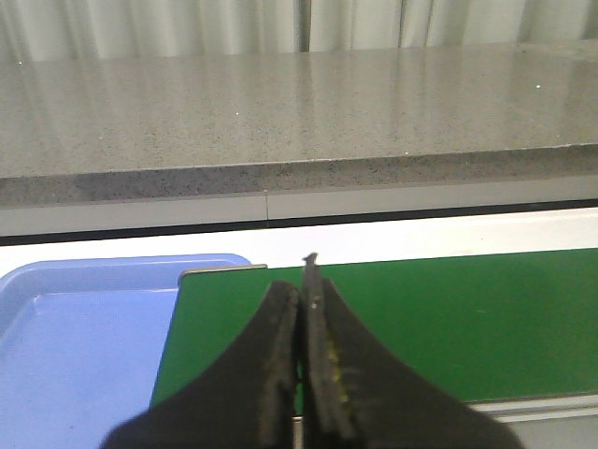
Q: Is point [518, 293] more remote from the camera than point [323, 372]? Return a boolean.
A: true
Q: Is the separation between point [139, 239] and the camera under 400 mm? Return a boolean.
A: false
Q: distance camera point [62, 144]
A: 621 mm
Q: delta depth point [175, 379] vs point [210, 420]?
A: 257 mm
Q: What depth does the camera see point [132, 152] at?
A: 589 mm
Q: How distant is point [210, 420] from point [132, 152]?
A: 574 mm
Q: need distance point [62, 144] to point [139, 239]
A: 174 mm
